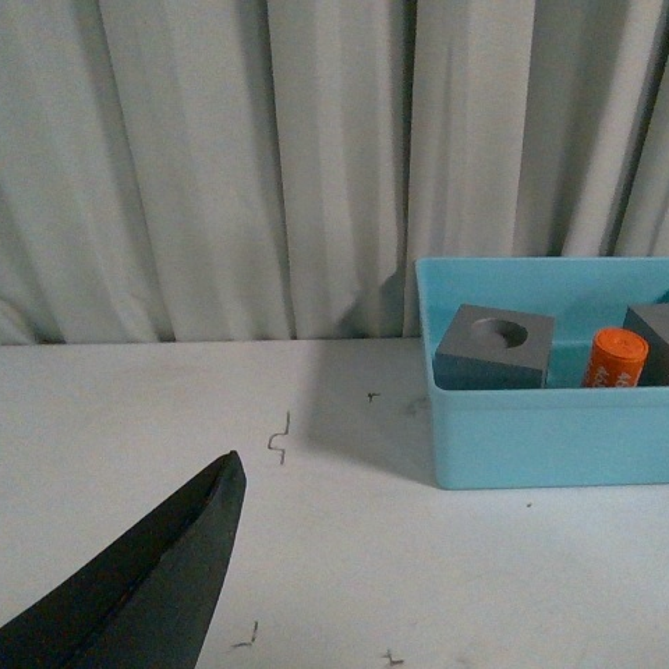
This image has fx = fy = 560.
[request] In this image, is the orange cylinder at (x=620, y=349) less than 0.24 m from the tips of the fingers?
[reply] No
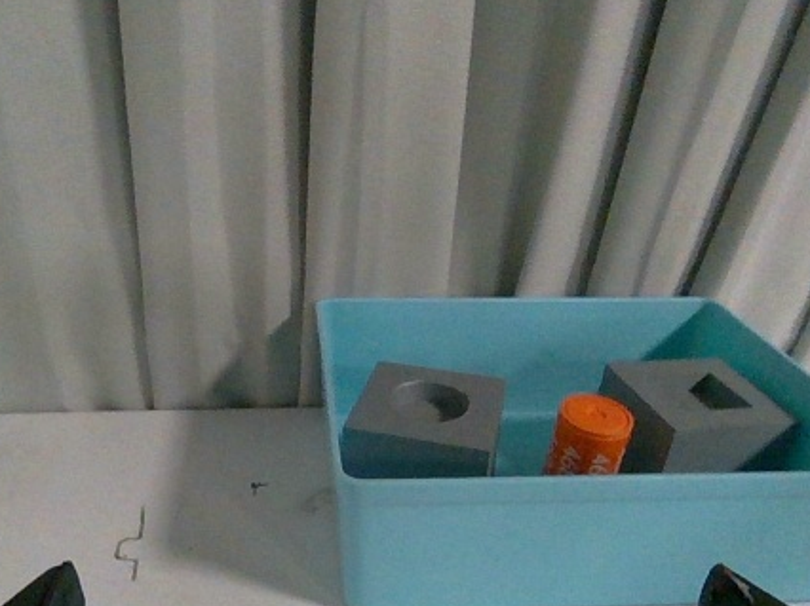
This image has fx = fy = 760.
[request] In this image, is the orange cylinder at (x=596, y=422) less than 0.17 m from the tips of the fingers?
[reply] No
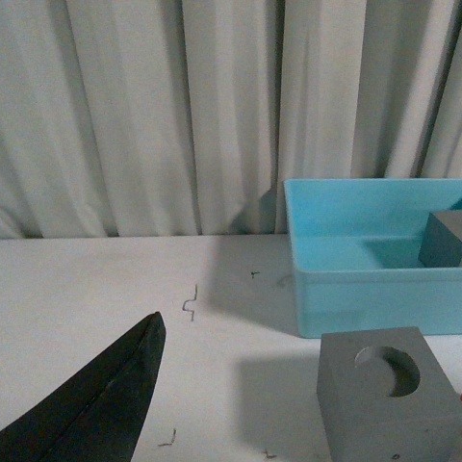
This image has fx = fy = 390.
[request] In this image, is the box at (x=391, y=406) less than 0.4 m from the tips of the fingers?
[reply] Yes
